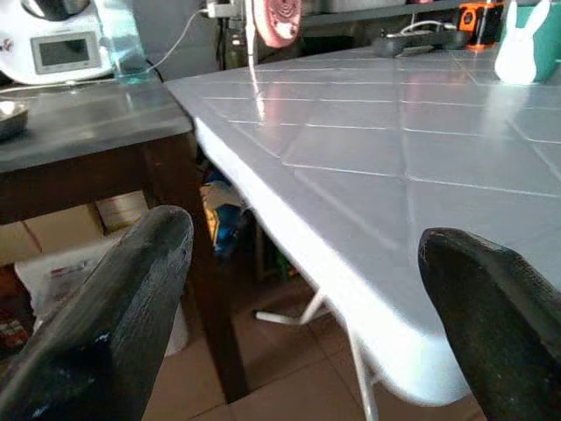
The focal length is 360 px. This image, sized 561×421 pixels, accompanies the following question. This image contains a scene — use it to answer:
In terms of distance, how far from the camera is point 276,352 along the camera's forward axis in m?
0.968

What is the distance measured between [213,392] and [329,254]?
838mm

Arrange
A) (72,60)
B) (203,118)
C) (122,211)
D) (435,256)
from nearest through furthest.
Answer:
1. (435,256)
2. (203,118)
3. (72,60)
4. (122,211)

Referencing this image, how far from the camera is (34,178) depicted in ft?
1.466

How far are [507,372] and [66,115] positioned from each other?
0.638 m

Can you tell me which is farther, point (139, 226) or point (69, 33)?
point (69, 33)

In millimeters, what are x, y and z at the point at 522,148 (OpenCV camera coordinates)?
(209, -52, 303)

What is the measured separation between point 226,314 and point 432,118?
0.533m

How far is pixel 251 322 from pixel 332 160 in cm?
84.9

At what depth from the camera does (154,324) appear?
7.3 centimetres

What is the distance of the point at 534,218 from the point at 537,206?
0.65 inches

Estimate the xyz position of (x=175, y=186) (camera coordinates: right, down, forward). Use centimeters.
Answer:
(-15.9, -3.3, 53.2)

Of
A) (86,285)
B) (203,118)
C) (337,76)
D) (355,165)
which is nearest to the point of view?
(86,285)

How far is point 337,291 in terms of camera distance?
0.652 ft

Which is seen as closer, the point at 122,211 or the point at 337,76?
the point at 337,76

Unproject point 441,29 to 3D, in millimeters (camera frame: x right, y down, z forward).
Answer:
(379, -424, 830)

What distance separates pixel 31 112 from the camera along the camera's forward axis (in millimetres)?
591

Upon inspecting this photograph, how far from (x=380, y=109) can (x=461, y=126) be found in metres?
0.105

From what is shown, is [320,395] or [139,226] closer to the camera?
[139,226]

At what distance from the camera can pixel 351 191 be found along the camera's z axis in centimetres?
26.1

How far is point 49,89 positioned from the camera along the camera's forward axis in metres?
0.736

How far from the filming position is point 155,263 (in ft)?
0.237

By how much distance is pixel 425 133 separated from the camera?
0.348m
